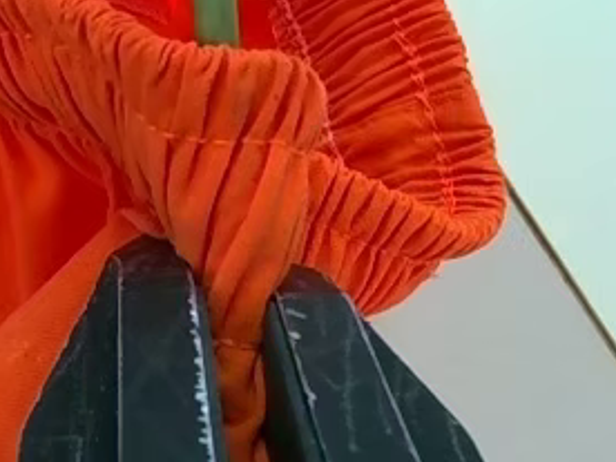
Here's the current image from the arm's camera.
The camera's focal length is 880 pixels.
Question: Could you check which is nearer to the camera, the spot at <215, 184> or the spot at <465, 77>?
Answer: spot at <215, 184>

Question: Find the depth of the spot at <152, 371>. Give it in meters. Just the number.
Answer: 0.068

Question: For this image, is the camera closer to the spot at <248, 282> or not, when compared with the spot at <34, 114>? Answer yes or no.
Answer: yes

